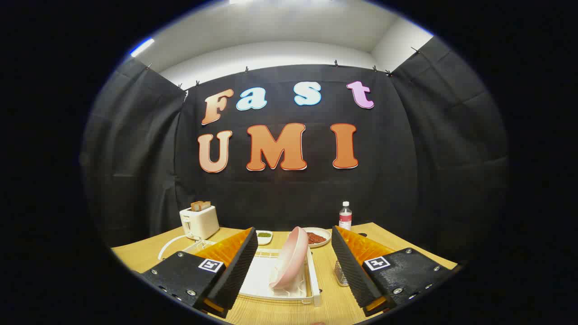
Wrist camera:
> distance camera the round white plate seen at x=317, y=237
About 0.604 m
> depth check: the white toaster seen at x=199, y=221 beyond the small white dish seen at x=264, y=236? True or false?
False
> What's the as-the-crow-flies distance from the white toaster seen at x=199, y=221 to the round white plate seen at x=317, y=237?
About 0.542 m
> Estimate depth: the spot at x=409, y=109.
About 0.759 m
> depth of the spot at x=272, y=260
About 0.416 m
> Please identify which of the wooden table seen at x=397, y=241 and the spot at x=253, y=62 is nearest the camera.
The wooden table seen at x=397, y=241
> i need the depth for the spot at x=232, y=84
About 0.903 m
